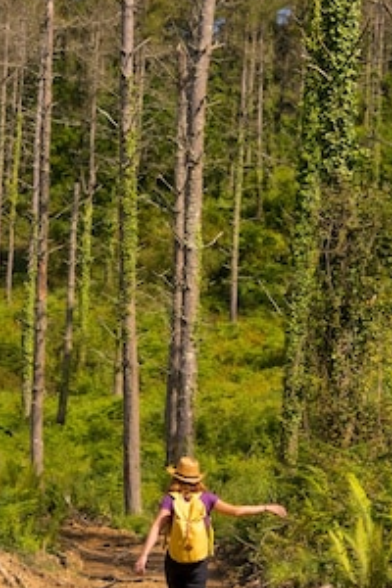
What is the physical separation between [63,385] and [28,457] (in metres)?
5.78

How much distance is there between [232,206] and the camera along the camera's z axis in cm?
4491

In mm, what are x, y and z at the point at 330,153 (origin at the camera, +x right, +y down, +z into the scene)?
(1798, -1878, 14927)

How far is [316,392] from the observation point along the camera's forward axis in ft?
45.2

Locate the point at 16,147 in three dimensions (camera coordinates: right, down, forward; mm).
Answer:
(-6070, -4942, 37494)

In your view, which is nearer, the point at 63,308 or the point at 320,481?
the point at 320,481

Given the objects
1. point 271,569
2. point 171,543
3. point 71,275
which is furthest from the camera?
point 71,275

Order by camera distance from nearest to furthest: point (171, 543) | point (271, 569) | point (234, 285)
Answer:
point (171, 543), point (271, 569), point (234, 285)

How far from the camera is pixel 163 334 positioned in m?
36.4

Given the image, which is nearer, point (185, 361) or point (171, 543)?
point (171, 543)

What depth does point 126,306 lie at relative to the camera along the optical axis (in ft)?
61.6

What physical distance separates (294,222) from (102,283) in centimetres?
2383

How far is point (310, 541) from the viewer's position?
37.8 ft

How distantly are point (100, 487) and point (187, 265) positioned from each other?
28.5ft

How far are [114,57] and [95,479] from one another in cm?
2262

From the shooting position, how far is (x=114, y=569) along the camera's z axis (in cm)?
1379

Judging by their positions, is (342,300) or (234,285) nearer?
(342,300)

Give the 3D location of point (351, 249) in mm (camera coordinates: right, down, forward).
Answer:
(1976, -562, 14192)

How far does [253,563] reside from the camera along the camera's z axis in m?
12.7

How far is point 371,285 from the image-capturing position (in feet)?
46.4

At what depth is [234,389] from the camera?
3128 centimetres

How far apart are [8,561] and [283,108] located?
154ft

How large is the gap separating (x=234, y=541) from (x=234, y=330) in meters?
22.4
